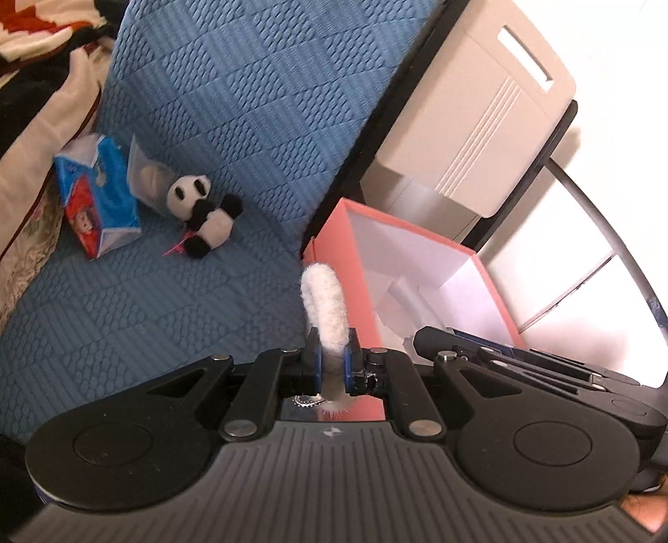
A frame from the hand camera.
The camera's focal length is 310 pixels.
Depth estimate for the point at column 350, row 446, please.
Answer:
55 mm.
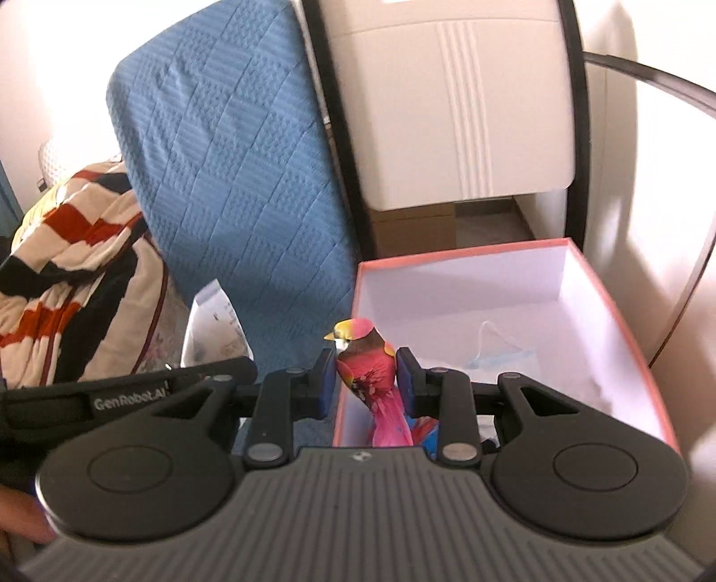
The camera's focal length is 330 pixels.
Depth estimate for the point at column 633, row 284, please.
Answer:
412 mm.
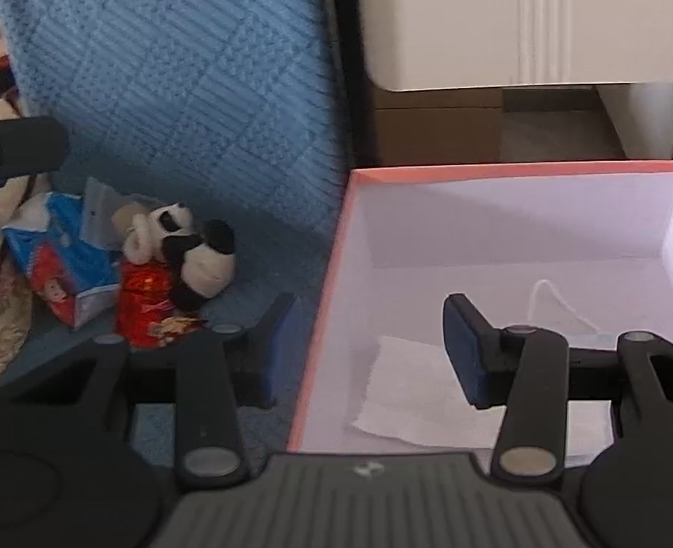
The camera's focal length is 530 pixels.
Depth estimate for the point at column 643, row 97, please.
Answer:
909 mm.
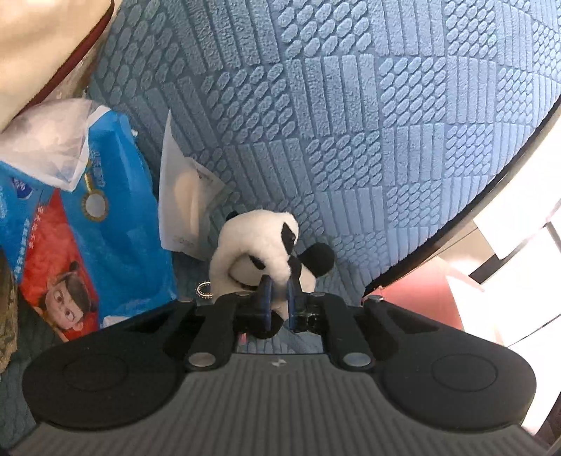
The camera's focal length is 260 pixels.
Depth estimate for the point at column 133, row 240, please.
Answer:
130 mm.
